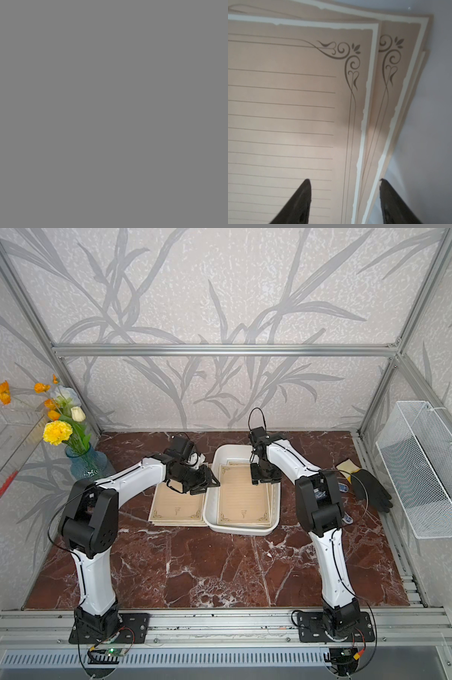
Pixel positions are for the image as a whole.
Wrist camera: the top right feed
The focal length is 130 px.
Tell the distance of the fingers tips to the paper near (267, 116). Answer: approx 9 centimeters
